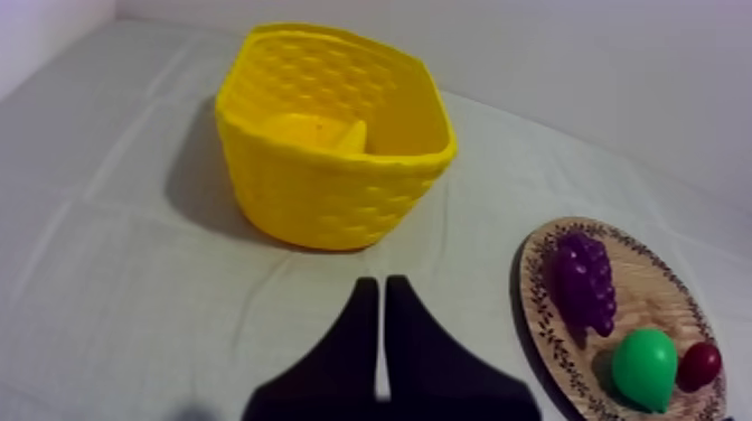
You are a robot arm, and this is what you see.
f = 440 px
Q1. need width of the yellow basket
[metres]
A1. 0.183 m.

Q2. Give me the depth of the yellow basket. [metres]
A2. 0.328 m.

